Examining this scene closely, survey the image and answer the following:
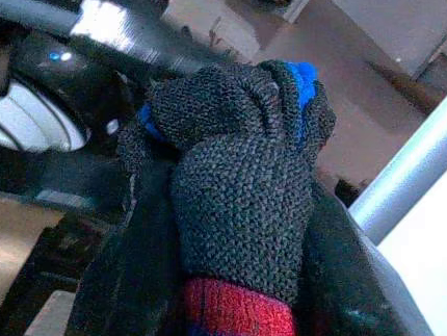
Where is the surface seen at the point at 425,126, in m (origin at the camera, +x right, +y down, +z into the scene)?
(0.140, -0.029, 0.300)

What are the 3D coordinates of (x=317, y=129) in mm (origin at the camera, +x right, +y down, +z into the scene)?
(17, -7, 79)

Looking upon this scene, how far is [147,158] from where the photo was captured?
0.084 meters

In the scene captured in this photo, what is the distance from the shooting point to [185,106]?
7.7 centimetres

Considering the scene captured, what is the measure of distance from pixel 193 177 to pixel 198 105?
0.052ft

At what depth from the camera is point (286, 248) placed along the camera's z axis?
0.063 m

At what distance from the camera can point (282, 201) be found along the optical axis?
64 millimetres

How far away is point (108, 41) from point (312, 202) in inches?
2.47

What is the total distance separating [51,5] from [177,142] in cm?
5.1

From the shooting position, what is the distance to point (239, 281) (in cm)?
6.0

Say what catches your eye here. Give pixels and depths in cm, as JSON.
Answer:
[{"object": "knit", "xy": [241, 166], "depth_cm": 6.5}]

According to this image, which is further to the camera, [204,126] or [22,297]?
[22,297]

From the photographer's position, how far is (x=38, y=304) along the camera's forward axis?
303mm

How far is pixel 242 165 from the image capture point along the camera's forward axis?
6.5cm

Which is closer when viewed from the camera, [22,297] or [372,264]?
[372,264]

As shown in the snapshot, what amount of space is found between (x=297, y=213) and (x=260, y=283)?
0.012m

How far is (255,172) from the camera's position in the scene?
64 mm
